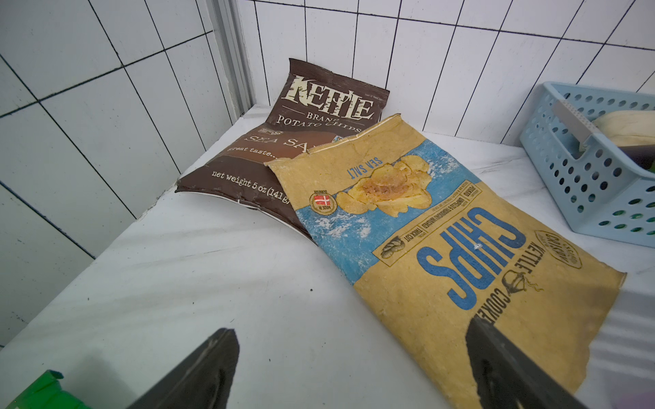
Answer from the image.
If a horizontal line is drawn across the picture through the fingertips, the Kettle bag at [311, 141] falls above it.
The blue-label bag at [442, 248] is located 5 inches from the end effector's fingertips.
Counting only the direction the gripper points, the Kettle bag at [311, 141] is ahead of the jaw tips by 9 inches.
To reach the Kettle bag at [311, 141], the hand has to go left.
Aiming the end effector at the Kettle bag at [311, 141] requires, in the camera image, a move up.
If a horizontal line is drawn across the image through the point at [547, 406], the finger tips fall above it.
